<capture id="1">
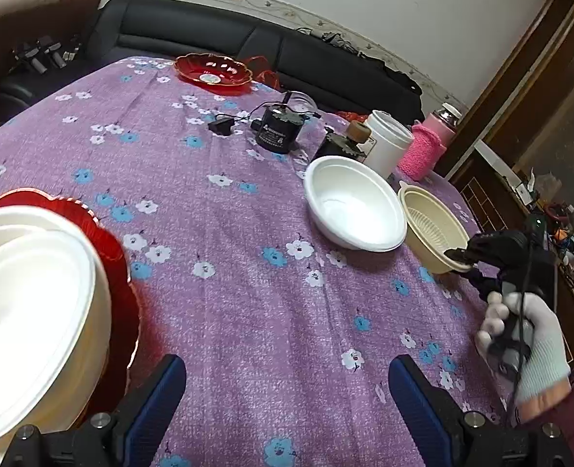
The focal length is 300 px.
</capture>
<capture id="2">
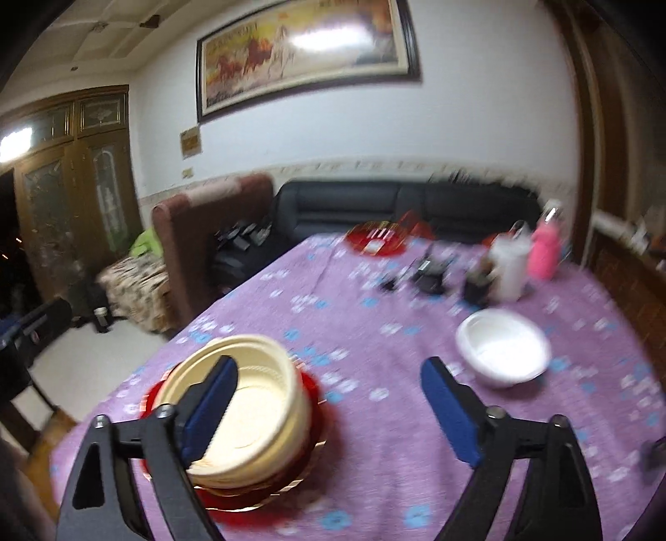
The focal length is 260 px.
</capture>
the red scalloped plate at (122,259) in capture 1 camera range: 159 millimeters
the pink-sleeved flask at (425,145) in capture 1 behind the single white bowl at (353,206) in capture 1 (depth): 174 millimeters
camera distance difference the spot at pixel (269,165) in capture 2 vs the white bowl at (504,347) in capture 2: 1531 millimeters
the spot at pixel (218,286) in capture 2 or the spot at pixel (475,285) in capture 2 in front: The spot at pixel (475,285) in capture 2
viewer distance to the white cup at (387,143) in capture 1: 428 millimeters
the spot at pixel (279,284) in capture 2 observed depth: 521 millimeters
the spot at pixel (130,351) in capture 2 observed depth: 1434 millimeters
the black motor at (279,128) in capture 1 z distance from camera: 401 millimeters
